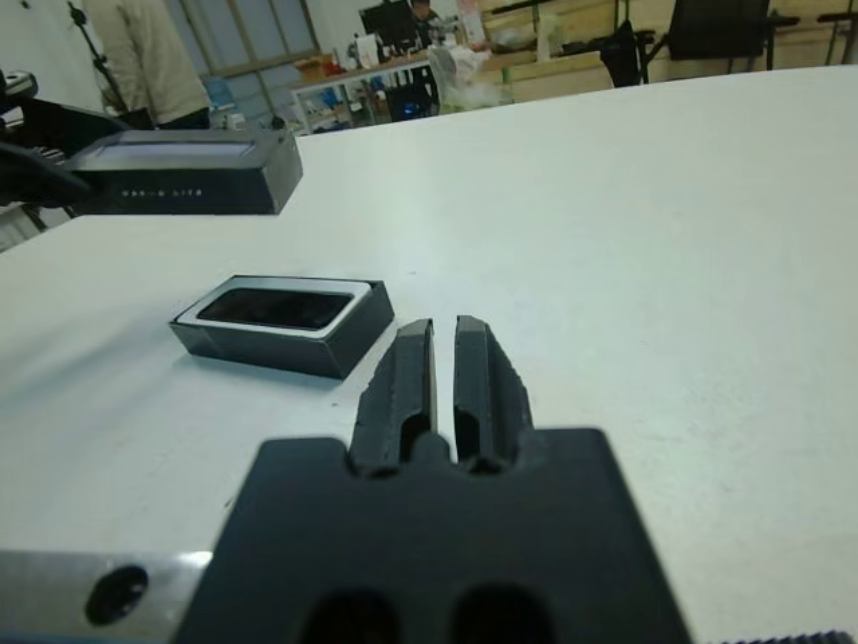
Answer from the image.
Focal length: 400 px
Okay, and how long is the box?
107 millimetres
